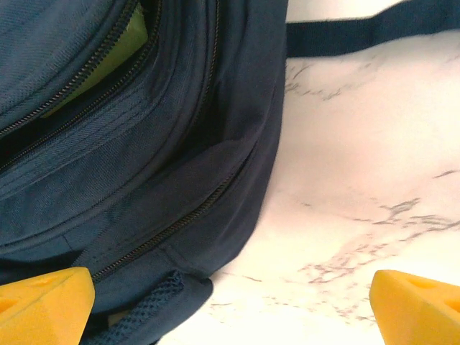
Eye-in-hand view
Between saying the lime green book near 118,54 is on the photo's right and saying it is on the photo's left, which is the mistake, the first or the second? the first
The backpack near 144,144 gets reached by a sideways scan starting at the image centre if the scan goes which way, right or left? left
